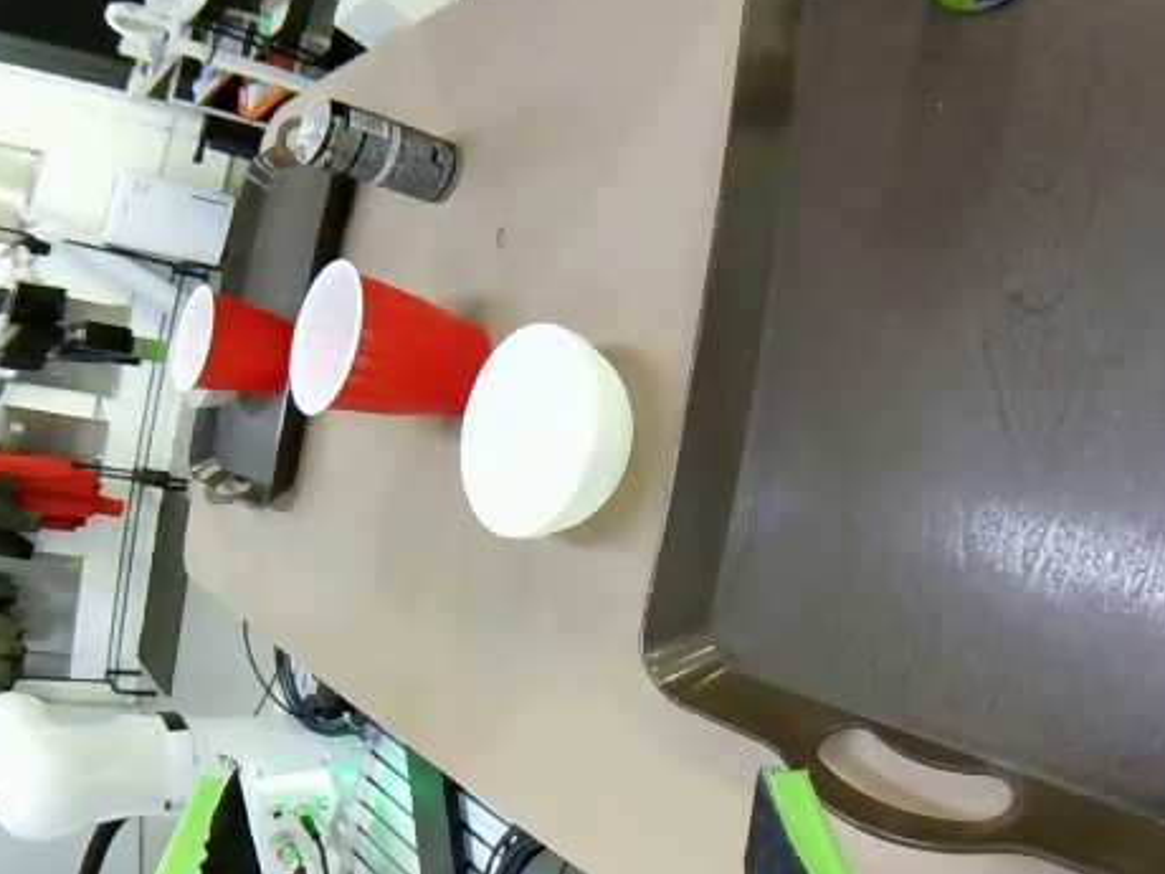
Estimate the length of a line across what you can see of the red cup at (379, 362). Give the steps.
Actual size ~ 8.1 cm
Edges: (356, 412), (413, 293)
Size in pixels = sqrt((413 - 356)**2 + (412 - 293)**2) = 132 px
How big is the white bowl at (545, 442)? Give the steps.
Actual size ~ 10.7 cm
Edges: (547, 325), (547, 533)
Size in pixels = 533 - 325 = 208 px
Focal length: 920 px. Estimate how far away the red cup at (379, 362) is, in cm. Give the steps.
Depth = focal length * actual size / size in pixels = 920 * 8.1 / 132 = 56.5 cm
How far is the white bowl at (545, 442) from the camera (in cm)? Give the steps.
Depth = focal length * actual size / size in pixels = 920 * 10.7 / 208 = 47.3 cm
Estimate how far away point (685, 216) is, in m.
0.452
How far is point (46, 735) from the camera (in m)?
0.844
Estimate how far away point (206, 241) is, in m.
3.691
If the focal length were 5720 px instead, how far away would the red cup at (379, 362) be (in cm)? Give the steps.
Depth = focal length * actual size / size in pixels = 5720 * 8.1 / 132 = 351.0 cm
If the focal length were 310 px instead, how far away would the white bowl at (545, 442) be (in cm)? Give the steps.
Depth = focal length * actual size / size in pixels = 310 * 10.7 / 208 = 15.9 cm
